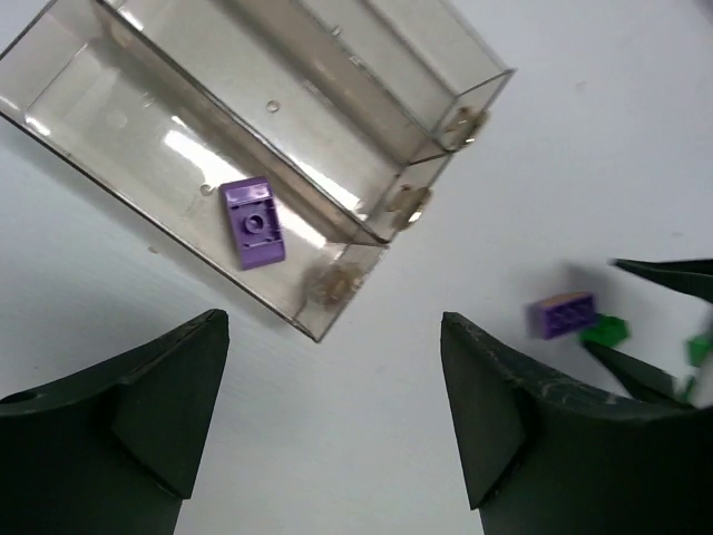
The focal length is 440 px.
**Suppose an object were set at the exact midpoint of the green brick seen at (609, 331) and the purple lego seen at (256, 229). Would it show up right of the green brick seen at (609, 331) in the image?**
no

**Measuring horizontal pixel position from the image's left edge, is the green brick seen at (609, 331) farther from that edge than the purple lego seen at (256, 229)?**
yes

